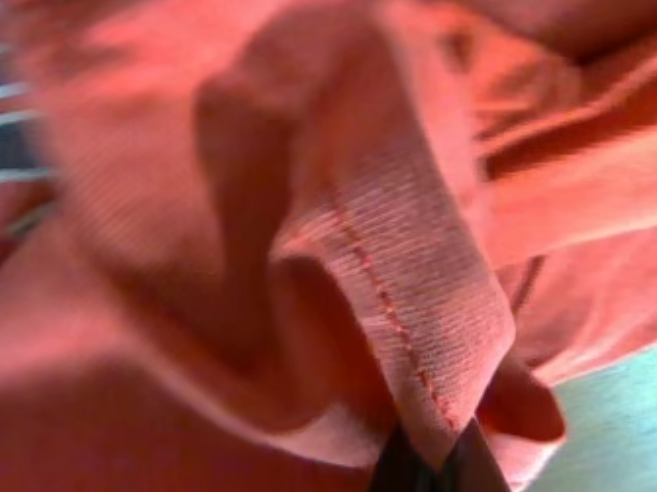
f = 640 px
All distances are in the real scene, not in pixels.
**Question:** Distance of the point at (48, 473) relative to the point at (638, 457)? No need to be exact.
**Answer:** around 22 centimeters

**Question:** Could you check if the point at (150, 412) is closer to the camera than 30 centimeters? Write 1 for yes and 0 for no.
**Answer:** 1

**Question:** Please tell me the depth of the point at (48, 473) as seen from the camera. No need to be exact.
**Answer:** around 15 centimeters

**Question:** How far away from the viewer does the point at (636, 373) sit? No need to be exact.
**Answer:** around 21 centimeters

